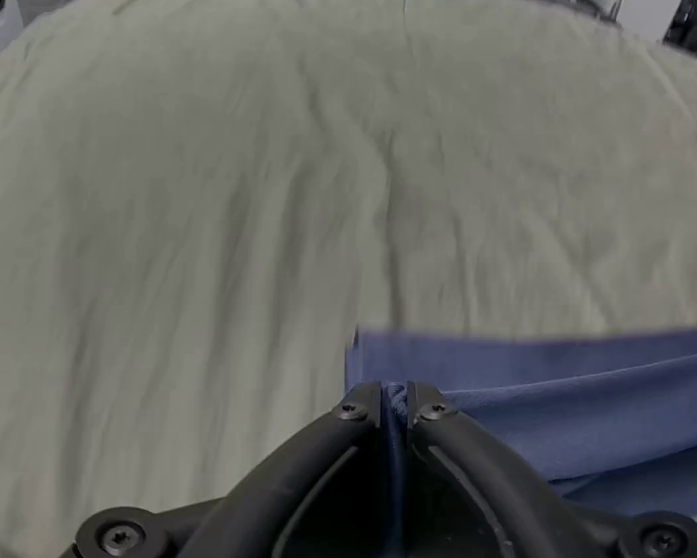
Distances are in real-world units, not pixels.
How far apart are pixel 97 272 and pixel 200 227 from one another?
0.086 m

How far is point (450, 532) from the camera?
73mm

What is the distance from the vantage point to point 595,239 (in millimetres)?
279

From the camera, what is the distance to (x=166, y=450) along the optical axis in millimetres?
186

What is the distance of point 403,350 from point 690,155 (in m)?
0.542

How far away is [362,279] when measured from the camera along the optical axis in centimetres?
25.0

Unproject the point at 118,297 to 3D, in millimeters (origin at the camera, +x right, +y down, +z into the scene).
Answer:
(-158, 17, 232)

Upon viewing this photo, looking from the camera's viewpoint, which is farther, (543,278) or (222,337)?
(543,278)

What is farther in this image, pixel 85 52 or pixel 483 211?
pixel 85 52

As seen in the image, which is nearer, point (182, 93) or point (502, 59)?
point (182, 93)

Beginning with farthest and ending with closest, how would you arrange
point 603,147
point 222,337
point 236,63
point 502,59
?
1. point 502,59
2. point 236,63
3. point 603,147
4. point 222,337

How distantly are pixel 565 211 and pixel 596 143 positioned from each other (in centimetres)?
15.7

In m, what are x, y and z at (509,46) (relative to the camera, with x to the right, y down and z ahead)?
(0.264, -0.384, 0.504)

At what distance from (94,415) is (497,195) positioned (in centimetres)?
34.1

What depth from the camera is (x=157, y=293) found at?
0.776 ft

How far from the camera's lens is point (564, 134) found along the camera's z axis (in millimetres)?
365

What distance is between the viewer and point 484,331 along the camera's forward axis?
23.3 cm

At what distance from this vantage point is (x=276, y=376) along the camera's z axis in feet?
0.702

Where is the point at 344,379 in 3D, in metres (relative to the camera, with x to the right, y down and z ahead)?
(-0.003, 0.058, 0.214)

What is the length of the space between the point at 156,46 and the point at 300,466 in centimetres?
58.5

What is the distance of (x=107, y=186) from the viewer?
0.285 meters

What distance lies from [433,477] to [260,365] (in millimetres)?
153

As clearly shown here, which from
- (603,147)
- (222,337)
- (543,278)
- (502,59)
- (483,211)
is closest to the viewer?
(222,337)
